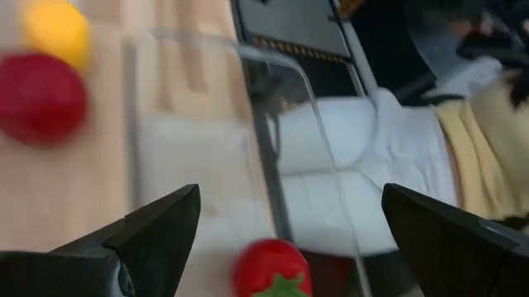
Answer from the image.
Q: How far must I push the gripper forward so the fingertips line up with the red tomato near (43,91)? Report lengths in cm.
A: 8.4
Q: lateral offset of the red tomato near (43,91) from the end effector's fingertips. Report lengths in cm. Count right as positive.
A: -16.1
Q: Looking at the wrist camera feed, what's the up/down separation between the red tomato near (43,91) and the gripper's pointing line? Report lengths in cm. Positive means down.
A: -3.2
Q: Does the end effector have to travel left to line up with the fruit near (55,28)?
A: Yes.
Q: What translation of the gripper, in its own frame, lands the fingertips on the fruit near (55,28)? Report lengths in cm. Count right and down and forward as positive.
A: [-17.9, -7.5, 13.5]
